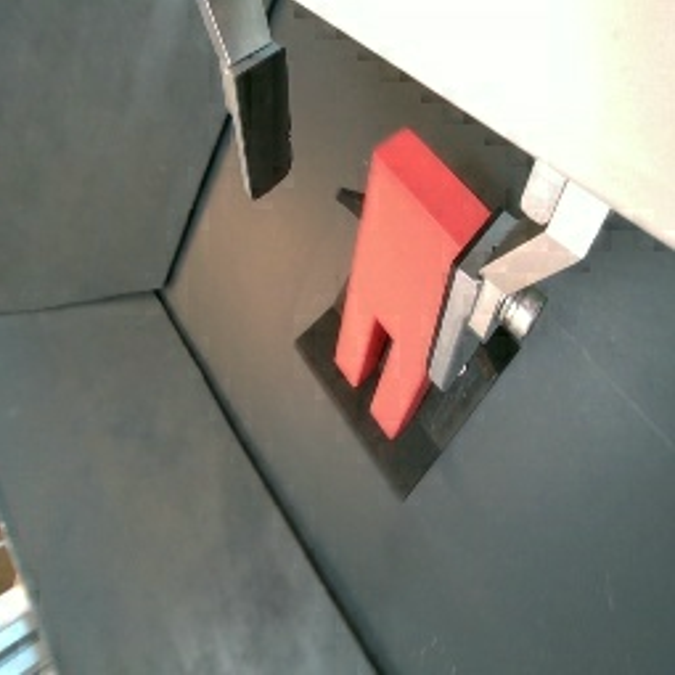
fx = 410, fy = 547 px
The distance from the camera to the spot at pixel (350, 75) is 31.7 cm.
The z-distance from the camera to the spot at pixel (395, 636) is 34.0 cm.
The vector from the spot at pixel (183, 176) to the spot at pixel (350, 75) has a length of 18.1 cm.
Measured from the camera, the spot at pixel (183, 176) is 39.6 cm away.
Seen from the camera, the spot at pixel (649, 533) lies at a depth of 24.4 cm.
